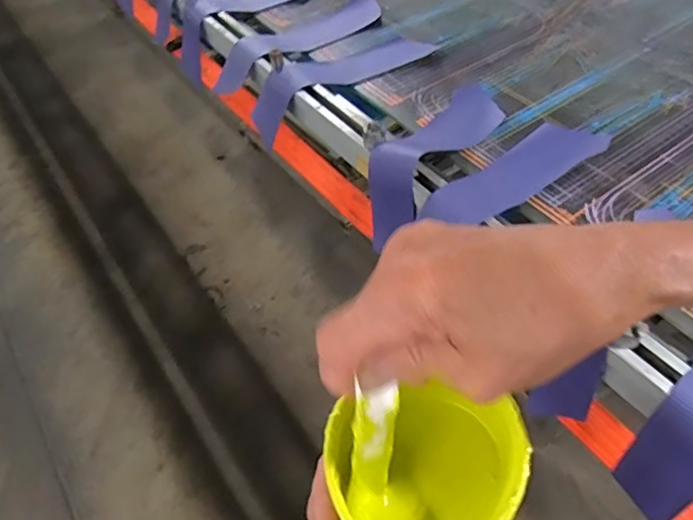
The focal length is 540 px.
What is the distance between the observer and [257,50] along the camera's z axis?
1042 millimetres

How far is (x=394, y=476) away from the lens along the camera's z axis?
1.057 feet

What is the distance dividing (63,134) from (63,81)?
0.315 m

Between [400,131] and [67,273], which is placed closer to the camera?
[400,131]

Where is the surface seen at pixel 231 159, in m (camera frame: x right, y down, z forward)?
(-0.395, -0.346, 1.836)

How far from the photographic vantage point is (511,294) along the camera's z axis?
19.0 cm

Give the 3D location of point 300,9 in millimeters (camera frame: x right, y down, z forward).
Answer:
(-100, -547, 1172)

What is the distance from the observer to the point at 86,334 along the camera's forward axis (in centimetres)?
142.9

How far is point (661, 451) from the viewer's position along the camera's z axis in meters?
0.578

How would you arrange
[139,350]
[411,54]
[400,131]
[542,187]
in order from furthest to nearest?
1. [139,350]
2. [411,54]
3. [400,131]
4. [542,187]

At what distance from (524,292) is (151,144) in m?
1.861

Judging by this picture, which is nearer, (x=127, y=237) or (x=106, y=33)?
(x=127, y=237)

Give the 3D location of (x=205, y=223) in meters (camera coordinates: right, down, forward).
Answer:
(-0.442, -0.116, 1.681)

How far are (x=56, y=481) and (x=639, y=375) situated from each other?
1.198 meters

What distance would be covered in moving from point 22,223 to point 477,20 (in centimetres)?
144.5

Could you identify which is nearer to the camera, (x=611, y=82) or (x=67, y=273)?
(x=611, y=82)

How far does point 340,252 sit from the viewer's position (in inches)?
59.17

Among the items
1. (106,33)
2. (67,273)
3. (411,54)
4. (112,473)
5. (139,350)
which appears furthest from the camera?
(106,33)

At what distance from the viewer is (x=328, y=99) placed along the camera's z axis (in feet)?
3.040

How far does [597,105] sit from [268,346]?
960 mm

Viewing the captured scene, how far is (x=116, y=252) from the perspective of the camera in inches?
64.65

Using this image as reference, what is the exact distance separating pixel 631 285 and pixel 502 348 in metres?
0.051

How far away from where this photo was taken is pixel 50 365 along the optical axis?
1.370 metres
